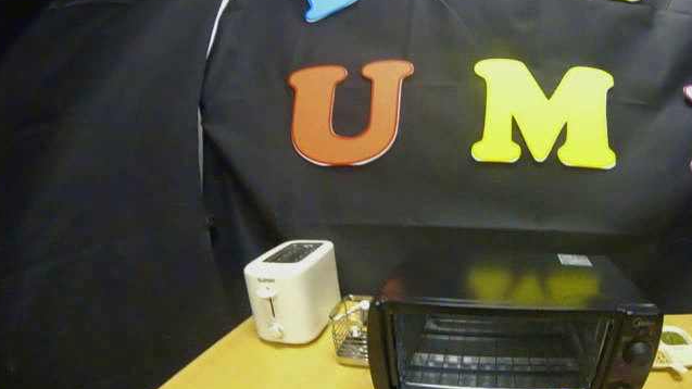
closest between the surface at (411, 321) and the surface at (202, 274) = The surface at (411, 321)
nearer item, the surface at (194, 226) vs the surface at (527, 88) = The surface at (527, 88)
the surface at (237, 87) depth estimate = 841 mm
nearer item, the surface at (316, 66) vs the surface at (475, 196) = The surface at (475, 196)
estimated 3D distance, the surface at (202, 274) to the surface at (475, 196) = 694 mm
